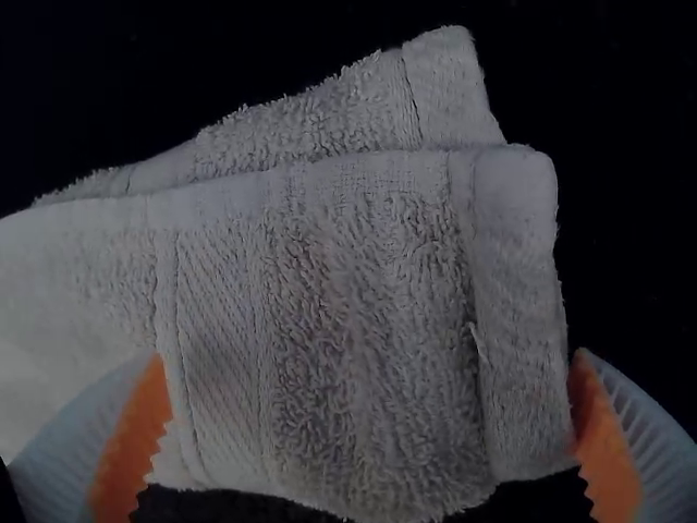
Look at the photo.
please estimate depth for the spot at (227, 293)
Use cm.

12.7 centimetres

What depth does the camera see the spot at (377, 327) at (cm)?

11.8 centimetres

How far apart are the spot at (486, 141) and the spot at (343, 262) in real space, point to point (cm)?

3.8 centimetres

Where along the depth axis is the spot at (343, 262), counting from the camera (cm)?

11.8 centimetres

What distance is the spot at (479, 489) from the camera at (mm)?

114 millimetres

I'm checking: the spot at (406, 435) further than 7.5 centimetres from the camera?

yes

